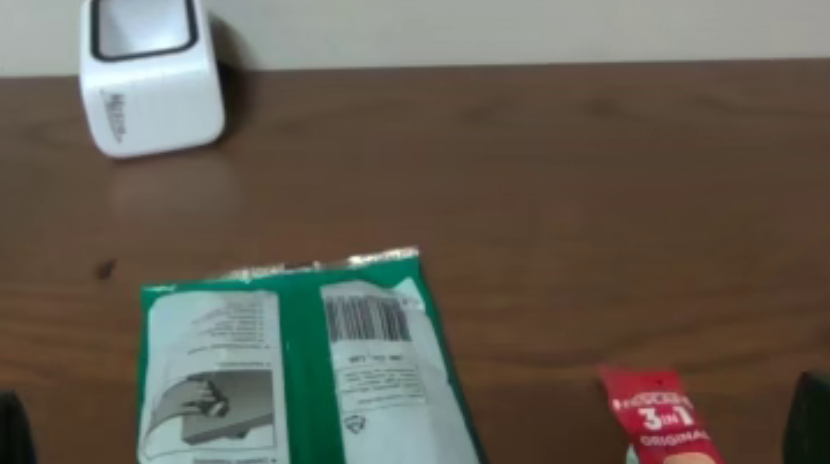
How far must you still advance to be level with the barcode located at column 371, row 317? 207 mm
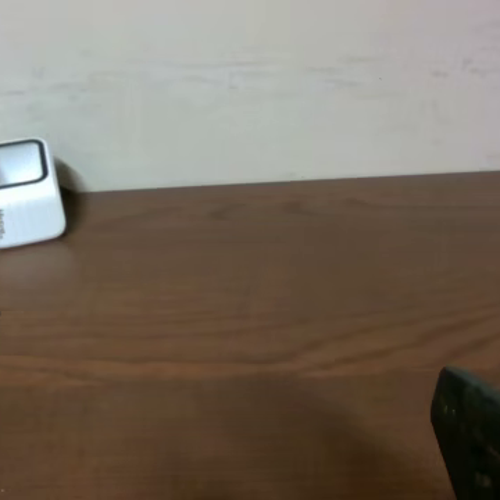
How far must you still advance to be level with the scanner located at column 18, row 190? 383 mm
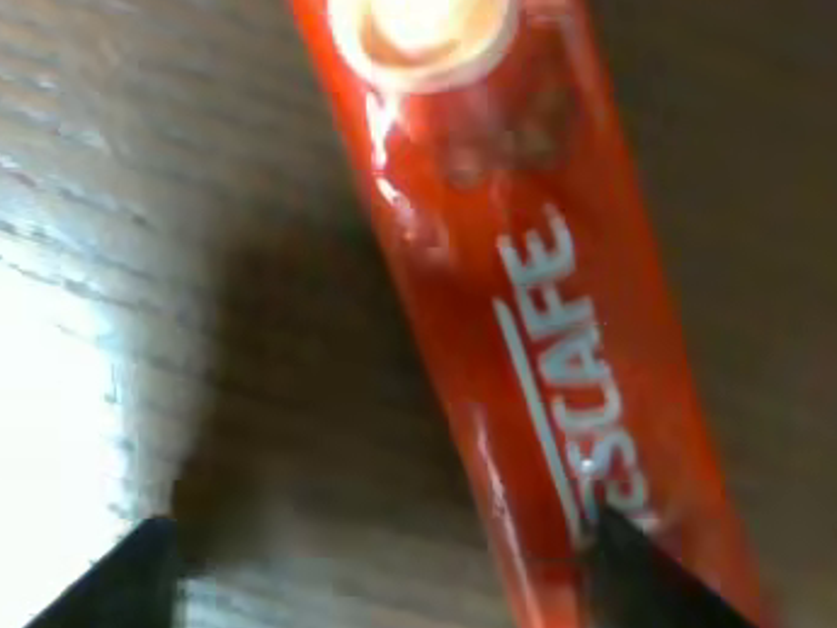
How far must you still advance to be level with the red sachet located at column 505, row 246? 11 mm
